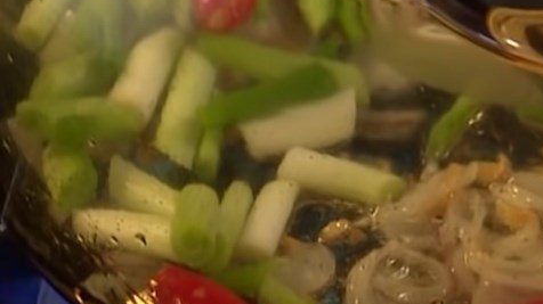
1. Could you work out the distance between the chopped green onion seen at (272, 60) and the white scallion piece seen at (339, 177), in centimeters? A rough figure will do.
4 cm
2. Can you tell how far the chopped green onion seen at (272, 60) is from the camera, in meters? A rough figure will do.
0.46 m
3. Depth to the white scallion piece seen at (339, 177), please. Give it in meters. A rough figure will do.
0.48 m
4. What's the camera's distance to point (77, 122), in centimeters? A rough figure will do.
50 cm
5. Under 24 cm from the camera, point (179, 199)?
No
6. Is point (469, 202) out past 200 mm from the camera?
Yes
